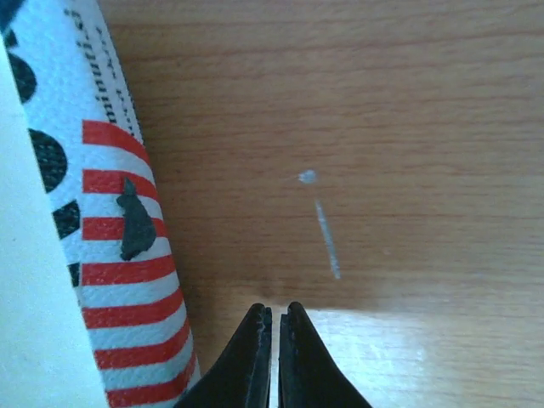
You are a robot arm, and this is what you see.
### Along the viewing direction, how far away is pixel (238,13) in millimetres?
About 88 mm

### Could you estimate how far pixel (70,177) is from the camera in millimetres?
About 65 mm

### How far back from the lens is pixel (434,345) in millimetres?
About 95 mm

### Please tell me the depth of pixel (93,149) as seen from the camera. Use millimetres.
About 67 mm

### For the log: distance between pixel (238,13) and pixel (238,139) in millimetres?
About 34 mm

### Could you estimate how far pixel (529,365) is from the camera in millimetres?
About 90 mm

